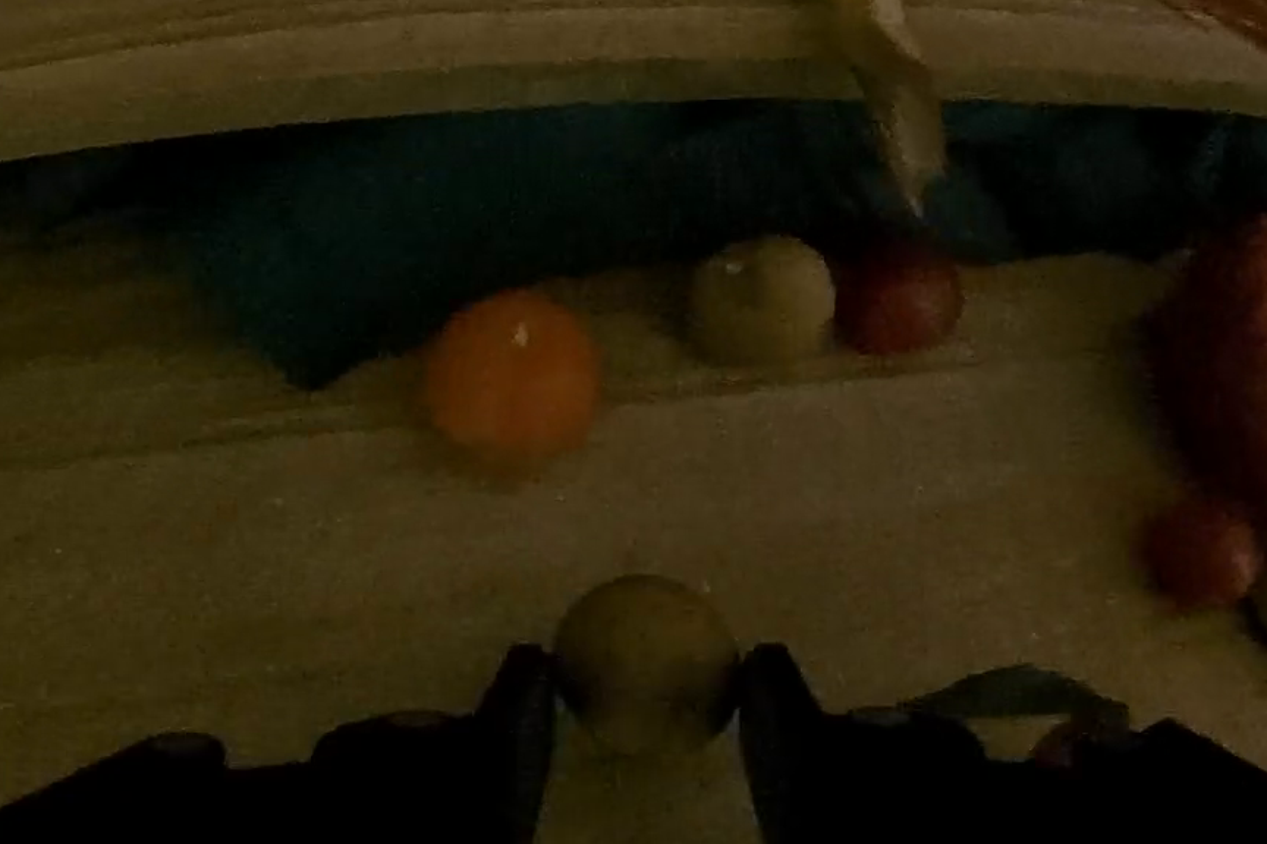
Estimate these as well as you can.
[request] Which direction, right or left, would a robot push the small green round fruit seen at (644, 660) to get it to the small red fruit seen at (902, 295)?
[reply] right
[request] To get to the small green round fruit seen at (644, 660), does the small red fruit seen at (902, 295) need to travel up or down in the frame?
[reply] down
[request] Is the small green round fruit seen at (644, 660) narrow enough for the robot's fingers, which open to 10 mm?
[reply] no
